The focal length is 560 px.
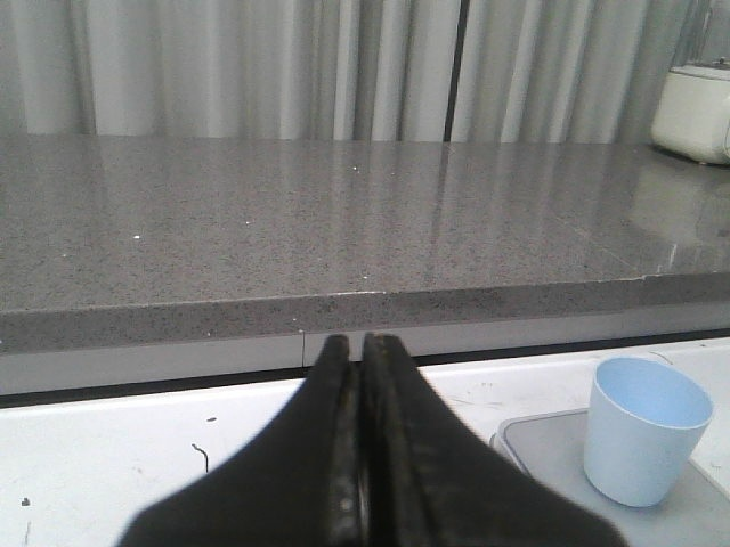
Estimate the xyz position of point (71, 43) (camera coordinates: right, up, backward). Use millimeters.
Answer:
(-523, 363, -1002)

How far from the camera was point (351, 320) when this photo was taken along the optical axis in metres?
0.553

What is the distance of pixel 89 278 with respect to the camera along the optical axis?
530mm

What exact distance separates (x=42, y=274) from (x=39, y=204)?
0.688ft

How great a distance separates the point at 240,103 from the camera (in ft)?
3.627

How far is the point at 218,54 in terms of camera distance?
1.037 m

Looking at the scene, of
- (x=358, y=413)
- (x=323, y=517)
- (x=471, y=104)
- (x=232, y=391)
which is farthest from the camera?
(x=471, y=104)

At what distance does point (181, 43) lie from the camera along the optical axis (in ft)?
3.443

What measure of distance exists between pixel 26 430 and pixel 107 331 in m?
0.103

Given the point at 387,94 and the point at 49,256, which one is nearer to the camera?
the point at 49,256

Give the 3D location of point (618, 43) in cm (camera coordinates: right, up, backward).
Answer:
(55.5, 44.9, -123.8)

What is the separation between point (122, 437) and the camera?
0.478m

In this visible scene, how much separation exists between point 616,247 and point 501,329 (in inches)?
8.05

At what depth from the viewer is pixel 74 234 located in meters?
0.622

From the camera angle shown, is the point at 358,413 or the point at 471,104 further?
the point at 471,104

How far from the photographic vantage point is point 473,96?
119.8cm

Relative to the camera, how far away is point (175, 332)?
0.512 m

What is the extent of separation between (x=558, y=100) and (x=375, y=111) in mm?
418

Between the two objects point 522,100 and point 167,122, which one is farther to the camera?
point 522,100

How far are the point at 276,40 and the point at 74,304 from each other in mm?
734

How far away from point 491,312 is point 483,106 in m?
0.750

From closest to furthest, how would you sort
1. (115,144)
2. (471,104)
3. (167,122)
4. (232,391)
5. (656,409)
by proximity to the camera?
(656,409) < (232,391) < (115,144) < (167,122) < (471,104)

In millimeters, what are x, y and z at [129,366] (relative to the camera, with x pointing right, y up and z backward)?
(-219, -109, -521)
